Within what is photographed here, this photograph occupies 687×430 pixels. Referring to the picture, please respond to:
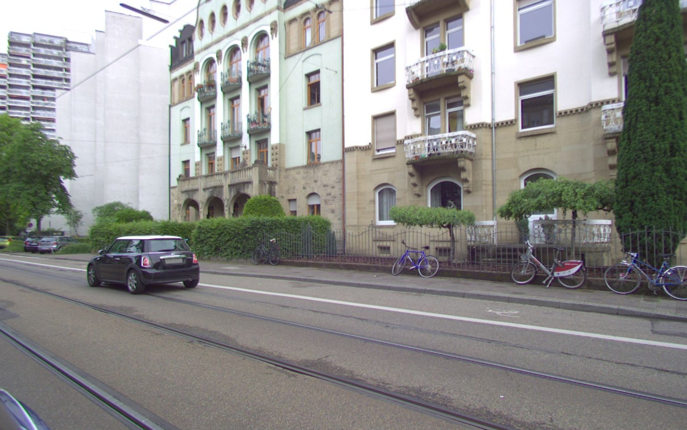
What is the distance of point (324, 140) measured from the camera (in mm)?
23310

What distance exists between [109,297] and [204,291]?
2.09m

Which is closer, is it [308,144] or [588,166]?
[588,166]

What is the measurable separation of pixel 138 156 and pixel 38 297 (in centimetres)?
3382

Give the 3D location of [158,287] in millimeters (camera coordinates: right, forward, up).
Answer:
(-4167, 9073, -1570)

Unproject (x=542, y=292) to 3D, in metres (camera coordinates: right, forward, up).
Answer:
(4.50, 8.98, -1.70)

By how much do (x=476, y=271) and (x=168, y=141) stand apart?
37662mm

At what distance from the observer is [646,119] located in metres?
9.19

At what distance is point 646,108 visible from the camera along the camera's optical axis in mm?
9230

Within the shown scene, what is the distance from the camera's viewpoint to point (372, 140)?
69.9 ft

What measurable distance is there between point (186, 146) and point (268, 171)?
12.5 m

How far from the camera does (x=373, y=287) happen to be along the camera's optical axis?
422 inches

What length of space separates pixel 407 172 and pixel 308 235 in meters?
5.66

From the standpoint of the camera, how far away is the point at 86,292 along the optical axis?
10.1 metres

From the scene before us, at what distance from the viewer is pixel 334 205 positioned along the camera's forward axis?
74.6 feet

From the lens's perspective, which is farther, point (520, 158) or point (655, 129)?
point (520, 158)

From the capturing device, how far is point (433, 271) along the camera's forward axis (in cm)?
1200

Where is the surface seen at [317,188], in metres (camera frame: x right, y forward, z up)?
(-1.52, 23.67, 1.47)

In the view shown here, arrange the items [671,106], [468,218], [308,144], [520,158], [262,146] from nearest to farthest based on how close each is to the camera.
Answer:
[671,106], [468,218], [520,158], [308,144], [262,146]

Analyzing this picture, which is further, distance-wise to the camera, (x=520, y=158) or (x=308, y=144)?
(x=308, y=144)

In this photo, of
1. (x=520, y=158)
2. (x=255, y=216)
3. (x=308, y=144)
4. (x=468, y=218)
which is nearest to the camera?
(x=468, y=218)

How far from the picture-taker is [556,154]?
609 inches

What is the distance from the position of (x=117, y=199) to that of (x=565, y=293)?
47.3 meters
